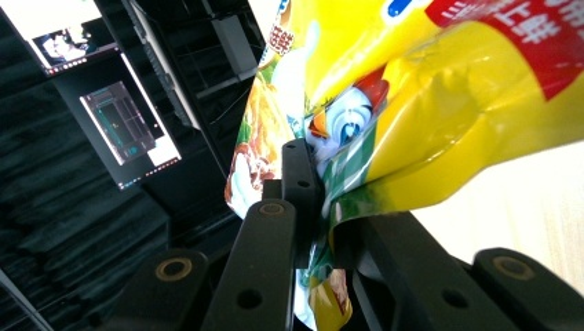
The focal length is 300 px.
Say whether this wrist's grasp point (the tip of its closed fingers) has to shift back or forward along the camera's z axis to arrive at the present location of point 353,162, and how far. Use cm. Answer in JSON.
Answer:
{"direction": "back", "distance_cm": 3.8}

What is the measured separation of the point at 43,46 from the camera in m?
1.642

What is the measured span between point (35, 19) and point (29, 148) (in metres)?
0.926

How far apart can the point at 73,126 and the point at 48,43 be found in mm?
672

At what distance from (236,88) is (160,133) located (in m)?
0.549

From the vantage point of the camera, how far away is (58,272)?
2222mm

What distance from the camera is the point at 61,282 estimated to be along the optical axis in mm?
2233

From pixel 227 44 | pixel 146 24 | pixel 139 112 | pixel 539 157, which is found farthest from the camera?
pixel 139 112

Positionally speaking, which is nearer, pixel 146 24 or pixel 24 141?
pixel 146 24

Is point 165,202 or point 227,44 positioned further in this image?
point 165,202

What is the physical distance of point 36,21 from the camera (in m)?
1.619

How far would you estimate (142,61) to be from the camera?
198.9cm

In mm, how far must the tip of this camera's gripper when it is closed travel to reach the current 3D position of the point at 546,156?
199

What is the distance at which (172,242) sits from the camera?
6.453 feet

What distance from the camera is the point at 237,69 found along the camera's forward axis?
168.8 cm

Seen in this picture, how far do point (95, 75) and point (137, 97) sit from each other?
246 millimetres

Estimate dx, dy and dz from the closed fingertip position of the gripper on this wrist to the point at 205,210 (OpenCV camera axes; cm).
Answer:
(-63.9, 32.4, 207.3)

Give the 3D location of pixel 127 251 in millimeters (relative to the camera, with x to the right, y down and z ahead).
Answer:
(-1302, 680, 2352)

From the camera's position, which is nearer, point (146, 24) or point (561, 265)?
point (561, 265)

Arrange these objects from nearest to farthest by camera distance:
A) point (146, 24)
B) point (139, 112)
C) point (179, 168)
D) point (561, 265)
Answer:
point (561, 265), point (146, 24), point (139, 112), point (179, 168)

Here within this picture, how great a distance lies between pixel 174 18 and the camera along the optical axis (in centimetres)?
126.2

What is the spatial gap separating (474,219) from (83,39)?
82.95 inches

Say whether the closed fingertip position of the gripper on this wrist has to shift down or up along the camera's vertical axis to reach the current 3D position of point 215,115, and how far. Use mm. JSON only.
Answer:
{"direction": "up", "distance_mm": 320}

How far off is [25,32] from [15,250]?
1512 mm

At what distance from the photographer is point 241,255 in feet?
0.201

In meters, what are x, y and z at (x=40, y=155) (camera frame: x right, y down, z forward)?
(-1.784, -0.074, 2.104)

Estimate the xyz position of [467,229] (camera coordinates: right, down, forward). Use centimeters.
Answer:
(18.8, 6.8, 31.8)
